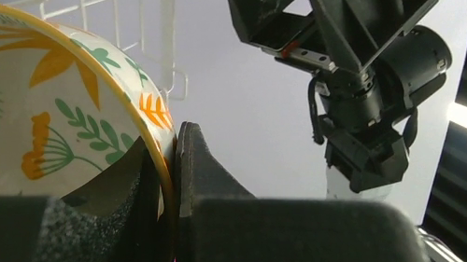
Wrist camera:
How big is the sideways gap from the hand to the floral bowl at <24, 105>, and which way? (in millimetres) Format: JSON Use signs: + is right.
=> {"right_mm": -69}
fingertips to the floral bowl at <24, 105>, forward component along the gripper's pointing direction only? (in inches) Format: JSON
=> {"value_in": 0.8}
